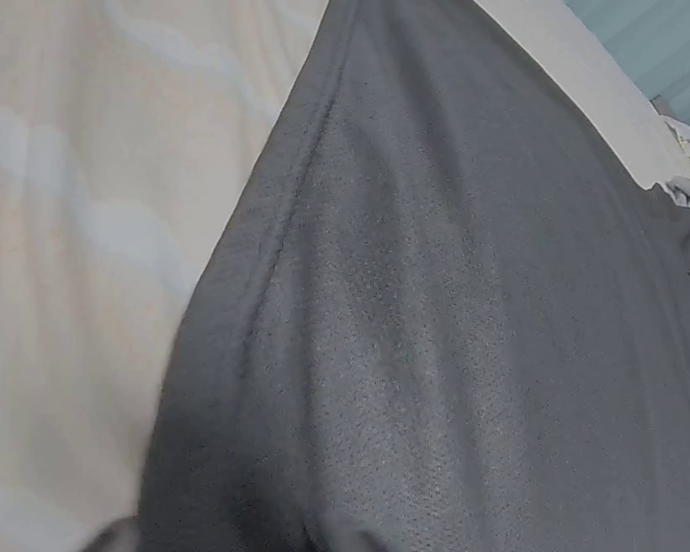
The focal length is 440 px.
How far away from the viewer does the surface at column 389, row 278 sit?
14.3cm.
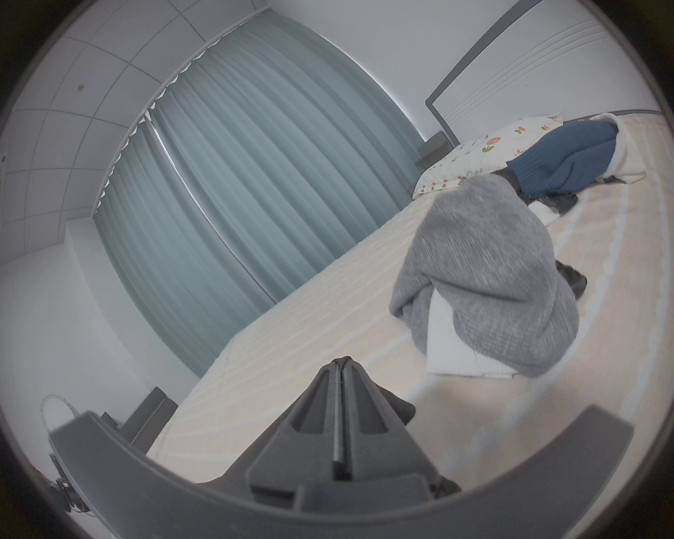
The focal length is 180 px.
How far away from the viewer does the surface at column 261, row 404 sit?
28.2cm.
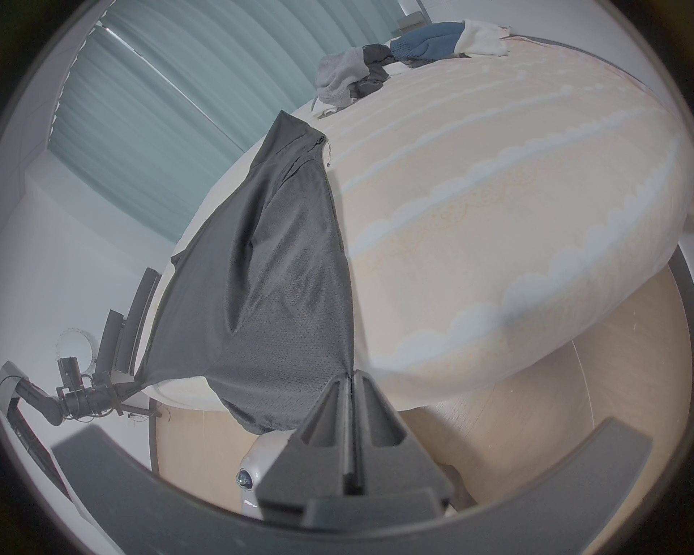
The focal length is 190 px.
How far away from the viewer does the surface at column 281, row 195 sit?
19.8cm.
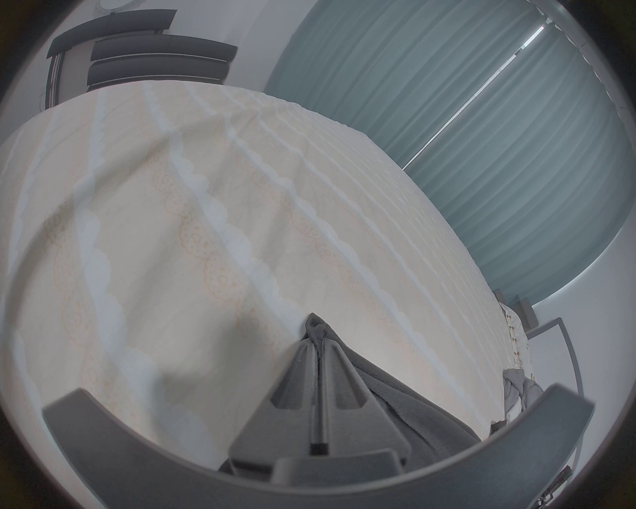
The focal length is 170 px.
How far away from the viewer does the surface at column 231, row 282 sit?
8.5cm.
